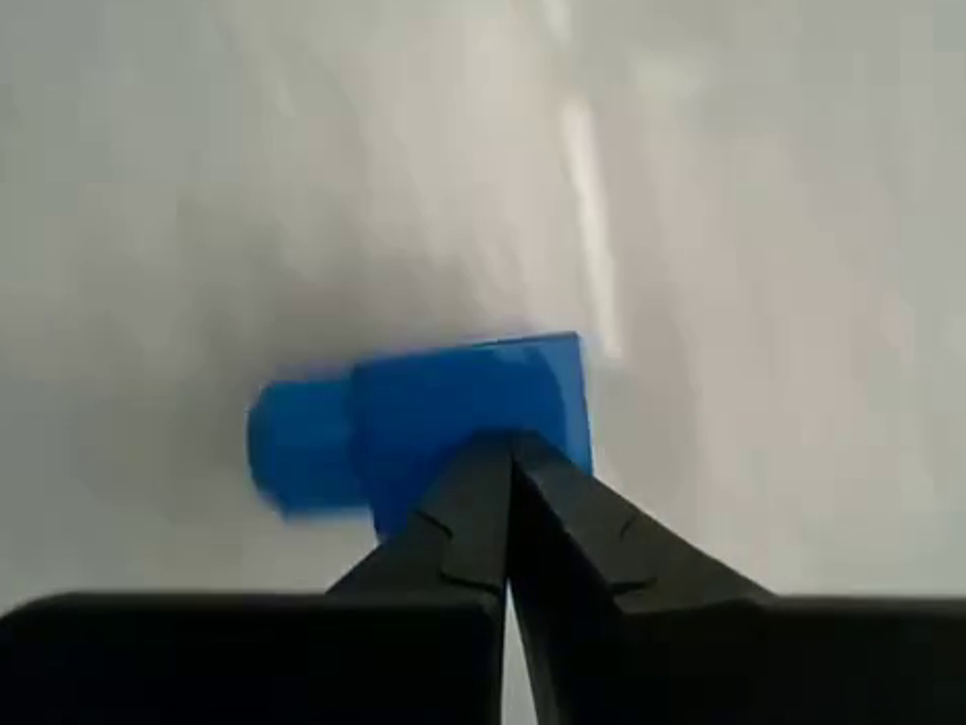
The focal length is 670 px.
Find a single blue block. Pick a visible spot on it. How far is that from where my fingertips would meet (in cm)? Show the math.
Where the fingertips would meet: pixel (502, 469), depth ≈ 10.9 cm
Single blue block: pixel (410, 426), depth ≈ 10.1 cm
Forward = object depth − fingertip depth = 10.1 − 10.9 = -0.8 cm
Right of the fingertips ≈ -1.5 cm
Down from the fingertips ≈ -0.8 cm
Straight-line distance = √(forward² + right² + down²) = √((-0.8)² + (-1.5)² + (-0.8)²) = 1.9 cm
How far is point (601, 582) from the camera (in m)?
0.061
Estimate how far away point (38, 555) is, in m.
0.137
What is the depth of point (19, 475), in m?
0.136
